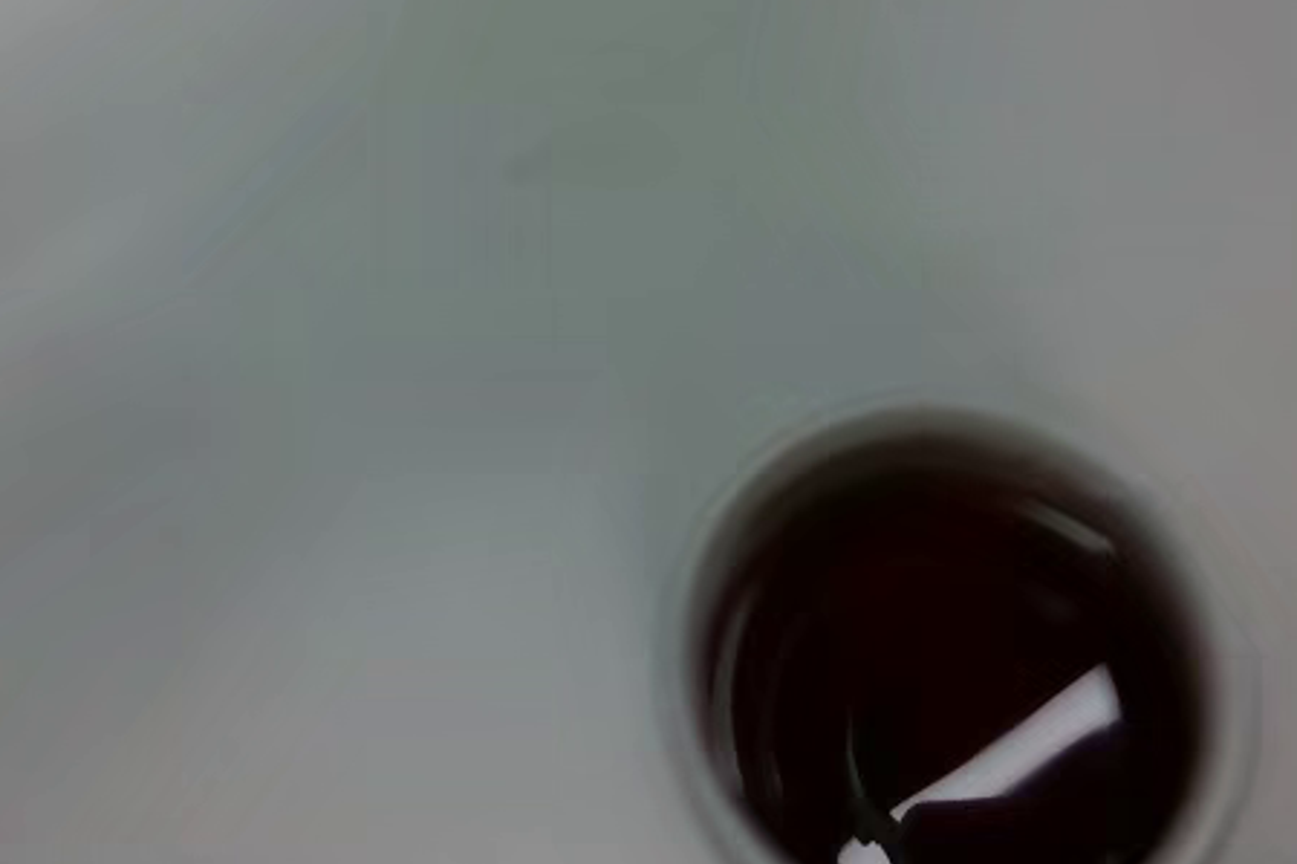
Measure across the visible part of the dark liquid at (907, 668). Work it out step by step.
Actual size ≈ 6.9 cm
Edges: (729, 587), (1181, 793)
Apparent size = √((1181 - 729)² + (793 - 587)²) = 497 px
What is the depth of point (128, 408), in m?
0.372
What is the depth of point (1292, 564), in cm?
31.9
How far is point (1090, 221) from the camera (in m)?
0.346
